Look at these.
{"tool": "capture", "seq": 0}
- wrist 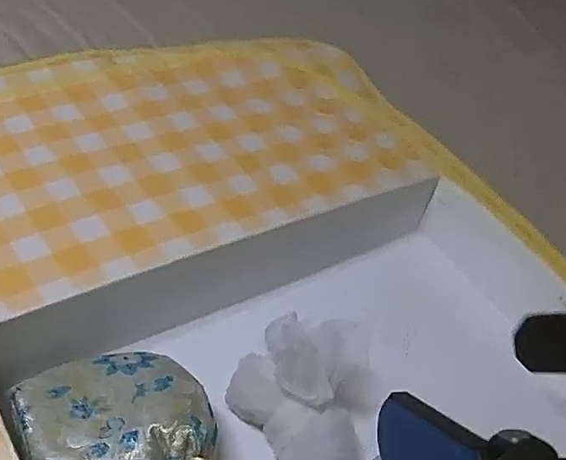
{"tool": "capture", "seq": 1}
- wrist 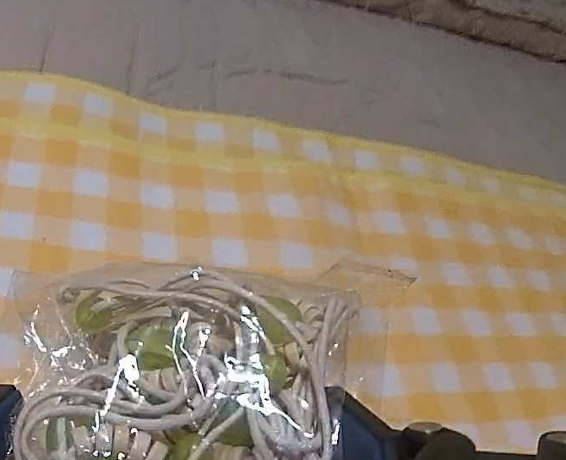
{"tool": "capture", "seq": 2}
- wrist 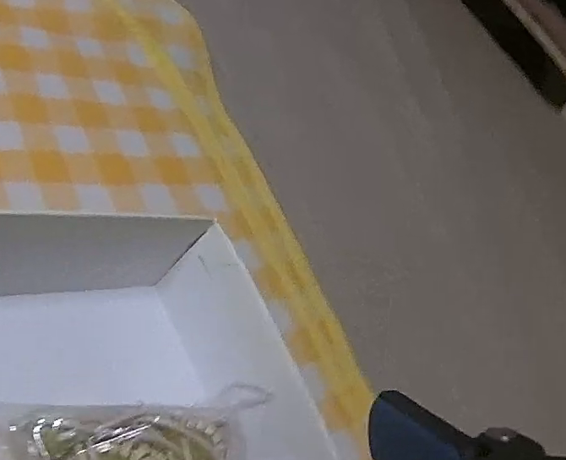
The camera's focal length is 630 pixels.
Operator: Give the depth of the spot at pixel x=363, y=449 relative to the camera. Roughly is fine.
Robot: 313 millimeters from the camera.
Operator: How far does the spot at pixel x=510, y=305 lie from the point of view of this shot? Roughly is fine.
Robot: It's about 540 millimeters away.
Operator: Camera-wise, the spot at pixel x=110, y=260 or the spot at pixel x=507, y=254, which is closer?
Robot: The spot at pixel x=110, y=260, it seems.
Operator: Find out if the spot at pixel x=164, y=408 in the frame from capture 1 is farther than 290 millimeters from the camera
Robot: Nope
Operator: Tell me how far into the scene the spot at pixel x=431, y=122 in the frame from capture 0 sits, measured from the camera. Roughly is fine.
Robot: About 576 millimeters from the camera.
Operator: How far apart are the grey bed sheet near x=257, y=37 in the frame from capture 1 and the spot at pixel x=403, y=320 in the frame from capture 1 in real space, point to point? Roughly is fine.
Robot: It's about 314 millimeters.
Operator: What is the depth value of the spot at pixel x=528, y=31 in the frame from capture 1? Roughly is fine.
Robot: Looks like 781 millimeters.
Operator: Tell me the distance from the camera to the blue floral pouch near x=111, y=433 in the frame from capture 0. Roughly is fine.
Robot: The camera is 222 millimeters from the blue floral pouch near x=111, y=433 in the frame from capture 0.
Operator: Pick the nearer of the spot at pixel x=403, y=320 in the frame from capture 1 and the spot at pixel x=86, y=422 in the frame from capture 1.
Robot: the spot at pixel x=86, y=422 in the frame from capture 1
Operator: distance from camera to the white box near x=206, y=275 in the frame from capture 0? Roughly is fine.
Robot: About 317 millimeters from the camera.
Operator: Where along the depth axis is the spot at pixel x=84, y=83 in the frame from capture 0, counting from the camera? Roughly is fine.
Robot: It's roughly 474 millimeters from the lens.
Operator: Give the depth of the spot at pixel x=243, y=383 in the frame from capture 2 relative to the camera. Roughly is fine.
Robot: 254 millimeters from the camera.
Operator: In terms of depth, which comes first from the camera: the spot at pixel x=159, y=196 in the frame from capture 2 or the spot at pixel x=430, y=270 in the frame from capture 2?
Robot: The spot at pixel x=159, y=196 in the frame from capture 2 is closest.
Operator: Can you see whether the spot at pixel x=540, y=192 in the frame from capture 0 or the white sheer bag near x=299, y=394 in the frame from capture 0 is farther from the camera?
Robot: Farther: the spot at pixel x=540, y=192 in the frame from capture 0
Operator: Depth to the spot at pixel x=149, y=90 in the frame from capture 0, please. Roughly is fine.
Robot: It's roughly 487 millimeters from the lens.
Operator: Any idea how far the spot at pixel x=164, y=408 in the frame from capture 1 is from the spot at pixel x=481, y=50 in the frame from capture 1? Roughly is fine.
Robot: Best guess: 719 millimeters.
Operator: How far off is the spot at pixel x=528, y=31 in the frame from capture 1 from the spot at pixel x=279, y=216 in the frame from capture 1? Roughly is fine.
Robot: About 587 millimeters apart.
